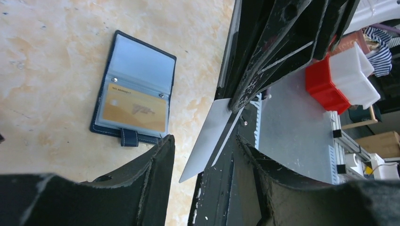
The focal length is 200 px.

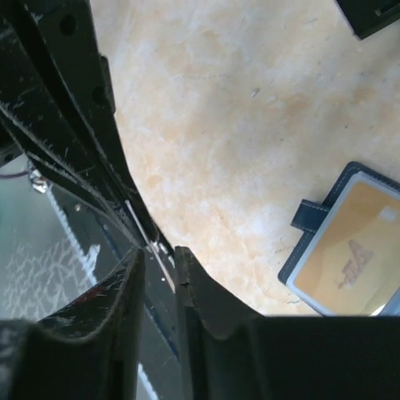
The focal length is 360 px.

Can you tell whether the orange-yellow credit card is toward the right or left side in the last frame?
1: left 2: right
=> 2
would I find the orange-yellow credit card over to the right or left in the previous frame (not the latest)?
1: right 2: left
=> 2
